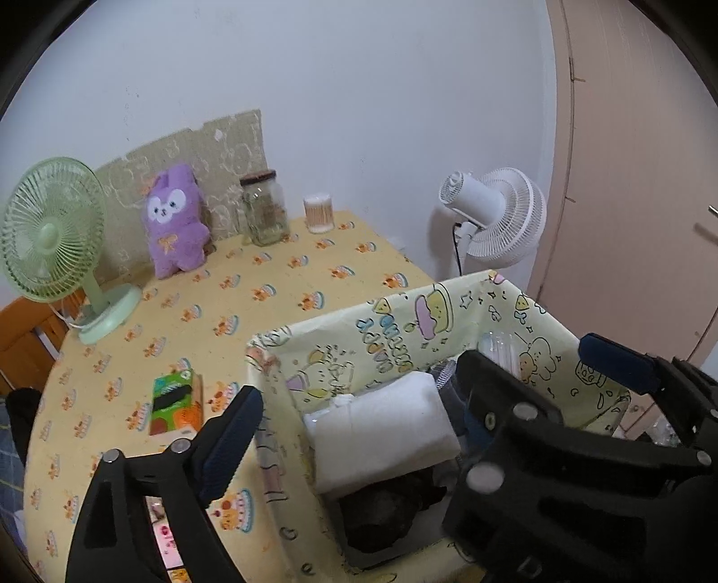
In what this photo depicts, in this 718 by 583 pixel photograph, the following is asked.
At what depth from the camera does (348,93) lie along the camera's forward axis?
0.482 metres

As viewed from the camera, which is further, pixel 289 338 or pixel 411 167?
pixel 411 167

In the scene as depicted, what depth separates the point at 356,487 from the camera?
13.8 cm

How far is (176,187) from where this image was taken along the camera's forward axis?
40.6 cm

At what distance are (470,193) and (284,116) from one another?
45.1 centimetres

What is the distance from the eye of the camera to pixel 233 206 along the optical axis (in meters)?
0.539

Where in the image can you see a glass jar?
(264,206)

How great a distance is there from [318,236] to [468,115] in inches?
23.21

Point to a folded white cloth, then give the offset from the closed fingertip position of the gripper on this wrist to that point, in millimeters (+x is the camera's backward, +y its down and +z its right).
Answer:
[382, 431], offset (-23, 35, 12)

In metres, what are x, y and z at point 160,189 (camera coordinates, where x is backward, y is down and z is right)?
(-0.398, -0.246, -0.398)

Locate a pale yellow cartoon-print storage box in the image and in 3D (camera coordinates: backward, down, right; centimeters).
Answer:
(395, 327), at (-19.2, 0.9, 2.3)

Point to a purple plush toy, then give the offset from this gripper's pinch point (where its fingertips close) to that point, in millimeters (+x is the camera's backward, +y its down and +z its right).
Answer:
(175,219), offset (-279, -212, -349)

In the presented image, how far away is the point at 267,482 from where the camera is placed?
0.092 metres

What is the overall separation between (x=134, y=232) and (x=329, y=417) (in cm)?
61.9

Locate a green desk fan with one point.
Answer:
(54, 234)

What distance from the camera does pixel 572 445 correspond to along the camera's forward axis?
0.044 metres

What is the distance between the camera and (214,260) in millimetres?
484

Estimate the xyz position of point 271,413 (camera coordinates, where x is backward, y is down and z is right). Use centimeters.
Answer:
(-13.1, 5.1, -4.7)

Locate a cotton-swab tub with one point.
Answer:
(318, 215)

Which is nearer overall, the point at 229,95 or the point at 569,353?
the point at 569,353

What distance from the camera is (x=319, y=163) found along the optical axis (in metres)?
0.565

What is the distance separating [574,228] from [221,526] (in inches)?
49.33

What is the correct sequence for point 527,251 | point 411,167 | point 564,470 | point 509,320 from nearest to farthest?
point 564,470
point 509,320
point 527,251
point 411,167
